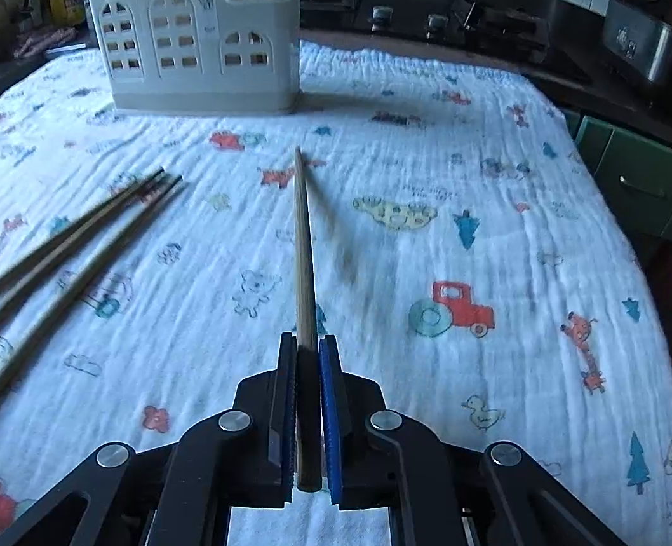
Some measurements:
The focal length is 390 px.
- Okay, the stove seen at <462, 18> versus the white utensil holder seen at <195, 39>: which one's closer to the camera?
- The white utensil holder
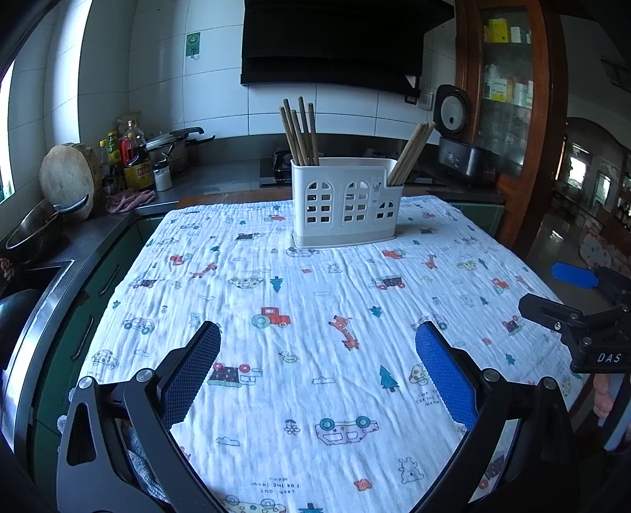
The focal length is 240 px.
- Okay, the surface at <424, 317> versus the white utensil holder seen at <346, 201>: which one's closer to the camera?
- The surface at <424, 317>
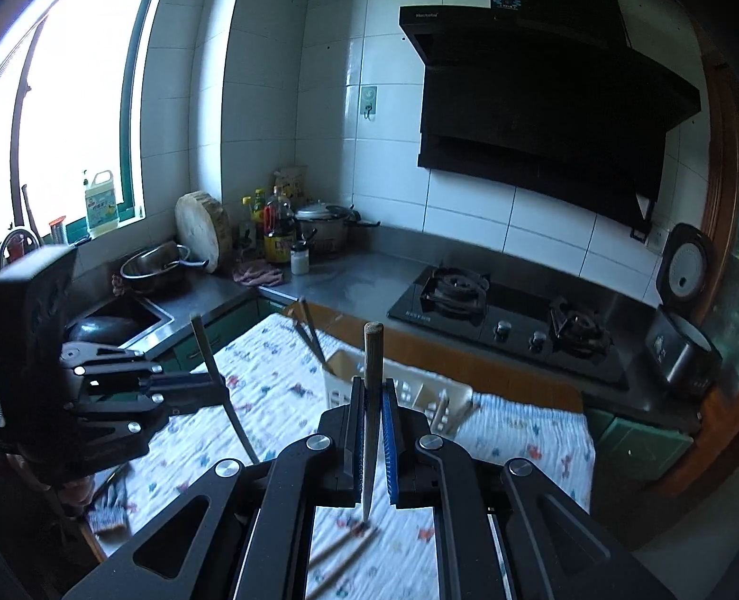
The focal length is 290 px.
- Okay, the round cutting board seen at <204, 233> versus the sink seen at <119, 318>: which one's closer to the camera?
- The sink
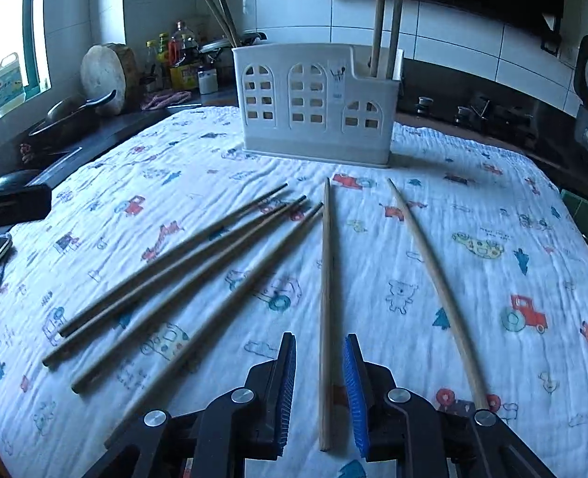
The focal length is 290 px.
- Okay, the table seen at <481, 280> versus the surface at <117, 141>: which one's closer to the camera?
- The table seen at <481, 280>
